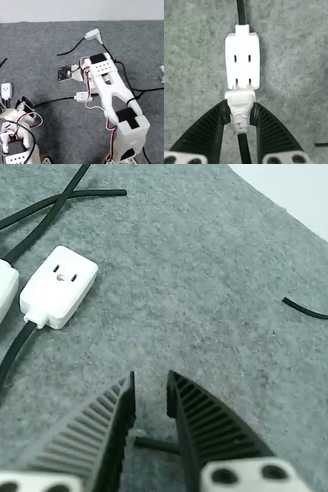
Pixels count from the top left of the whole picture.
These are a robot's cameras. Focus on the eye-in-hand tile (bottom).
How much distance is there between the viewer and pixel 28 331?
0.160 meters

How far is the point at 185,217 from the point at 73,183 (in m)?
0.097

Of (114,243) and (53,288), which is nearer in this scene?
(53,288)

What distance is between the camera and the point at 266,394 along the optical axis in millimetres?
215

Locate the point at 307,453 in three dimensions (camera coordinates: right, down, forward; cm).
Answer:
(9.4, 8.2, 20.1)

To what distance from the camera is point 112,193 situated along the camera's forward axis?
24.7 cm

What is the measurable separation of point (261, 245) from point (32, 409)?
0.249 metres

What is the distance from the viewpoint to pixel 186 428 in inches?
3.75

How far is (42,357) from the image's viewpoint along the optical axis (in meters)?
0.168

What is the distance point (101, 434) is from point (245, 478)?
43 mm

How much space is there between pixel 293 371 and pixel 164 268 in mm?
126

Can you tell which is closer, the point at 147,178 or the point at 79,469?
the point at 79,469

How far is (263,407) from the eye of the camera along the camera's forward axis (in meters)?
0.210

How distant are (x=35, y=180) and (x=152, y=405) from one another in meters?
0.182

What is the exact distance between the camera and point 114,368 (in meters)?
0.181

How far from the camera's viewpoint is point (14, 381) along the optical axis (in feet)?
0.518

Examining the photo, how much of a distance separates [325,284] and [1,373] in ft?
0.978

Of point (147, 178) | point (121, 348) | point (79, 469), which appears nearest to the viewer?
point (79, 469)

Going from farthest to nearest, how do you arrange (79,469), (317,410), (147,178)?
(147,178)
(317,410)
(79,469)

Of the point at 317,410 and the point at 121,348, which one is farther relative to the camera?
the point at 317,410

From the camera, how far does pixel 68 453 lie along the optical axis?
84 mm

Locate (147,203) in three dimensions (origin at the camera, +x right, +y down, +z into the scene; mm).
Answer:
(-14, -105, 261)

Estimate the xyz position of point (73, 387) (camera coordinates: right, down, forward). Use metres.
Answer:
(-0.049, 0.032, 0.168)
